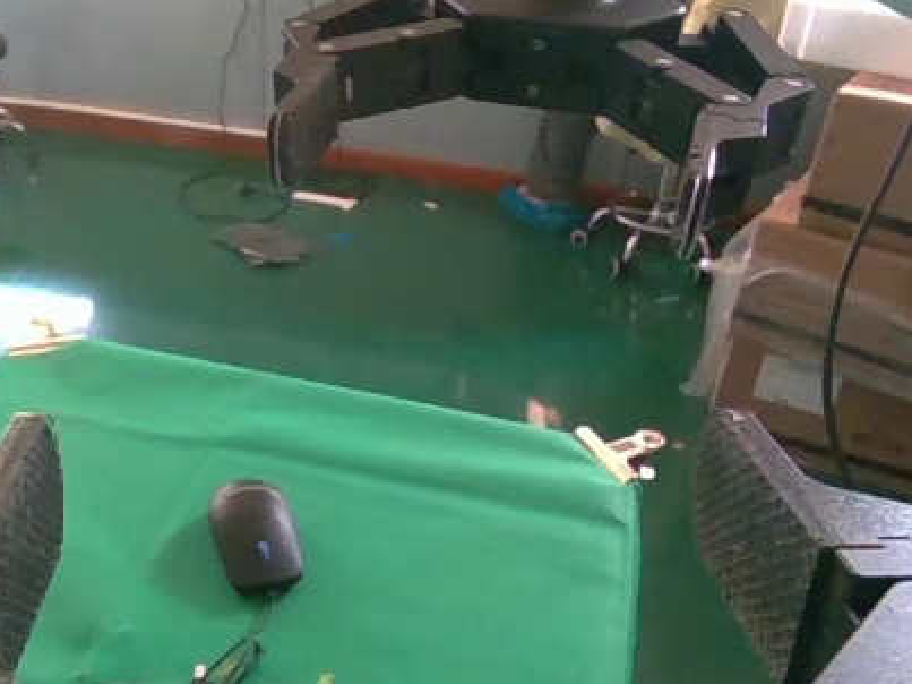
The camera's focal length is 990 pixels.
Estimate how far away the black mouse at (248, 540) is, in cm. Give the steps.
Real size ≈ 6.0 cm
Endpoints: (216, 550), (294, 527)
Size in pixels = √((294 - 216)² + (550 - 527)²) = 81 px
Depth = focal length × real size / size in pixels = 990 × 6.0 / 81 = 73.3 cm
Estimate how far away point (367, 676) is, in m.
0.659
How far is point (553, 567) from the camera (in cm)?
75.7
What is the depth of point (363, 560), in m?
0.750
